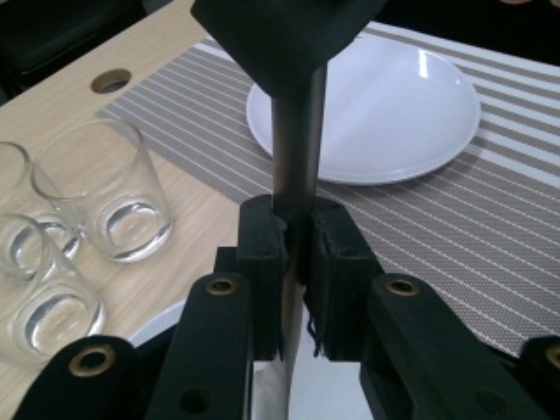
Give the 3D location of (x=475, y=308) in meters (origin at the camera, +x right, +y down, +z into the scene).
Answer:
(0.122, 0.062, 0.244)

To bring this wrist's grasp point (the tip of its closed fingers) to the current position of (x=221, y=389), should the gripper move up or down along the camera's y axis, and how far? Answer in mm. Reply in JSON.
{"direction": "down", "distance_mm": 16}

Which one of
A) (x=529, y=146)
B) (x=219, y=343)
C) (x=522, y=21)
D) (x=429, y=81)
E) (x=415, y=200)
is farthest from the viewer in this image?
(x=522, y=21)

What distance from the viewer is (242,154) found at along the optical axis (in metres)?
0.343

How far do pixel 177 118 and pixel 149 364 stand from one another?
351 millimetres

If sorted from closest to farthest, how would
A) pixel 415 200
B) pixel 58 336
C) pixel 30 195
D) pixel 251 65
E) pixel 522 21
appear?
pixel 251 65, pixel 58 336, pixel 30 195, pixel 415 200, pixel 522 21

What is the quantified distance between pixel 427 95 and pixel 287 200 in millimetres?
313

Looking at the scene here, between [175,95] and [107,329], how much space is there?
0.258 meters

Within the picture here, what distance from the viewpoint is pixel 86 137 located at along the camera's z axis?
10.31 inches

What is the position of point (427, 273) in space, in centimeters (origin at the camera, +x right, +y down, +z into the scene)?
(9.9, 4.3, 26.0)

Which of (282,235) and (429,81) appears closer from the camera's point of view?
(282,235)

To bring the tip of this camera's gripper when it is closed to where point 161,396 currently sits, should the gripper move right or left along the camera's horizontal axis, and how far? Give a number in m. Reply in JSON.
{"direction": "left", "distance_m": 0.018}

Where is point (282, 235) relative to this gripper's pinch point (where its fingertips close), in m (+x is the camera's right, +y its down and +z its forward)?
(-0.002, -0.001, -0.022)

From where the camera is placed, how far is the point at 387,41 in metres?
0.399

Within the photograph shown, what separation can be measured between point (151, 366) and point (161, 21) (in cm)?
55.3

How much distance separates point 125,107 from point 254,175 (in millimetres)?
184

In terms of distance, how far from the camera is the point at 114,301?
0.868 feet

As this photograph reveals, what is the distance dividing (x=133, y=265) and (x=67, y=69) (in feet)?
1.070

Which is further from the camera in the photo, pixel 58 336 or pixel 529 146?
pixel 529 146

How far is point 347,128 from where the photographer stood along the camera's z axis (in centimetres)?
34.5

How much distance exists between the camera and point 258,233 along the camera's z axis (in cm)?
9.0

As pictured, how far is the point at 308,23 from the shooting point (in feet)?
0.241

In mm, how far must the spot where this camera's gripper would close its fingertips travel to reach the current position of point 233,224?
187

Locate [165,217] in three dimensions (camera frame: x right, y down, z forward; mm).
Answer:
(-86, 6, 282)

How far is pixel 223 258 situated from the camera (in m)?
0.087

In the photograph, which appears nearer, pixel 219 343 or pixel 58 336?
pixel 219 343

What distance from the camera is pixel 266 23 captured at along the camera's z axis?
0.238 ft
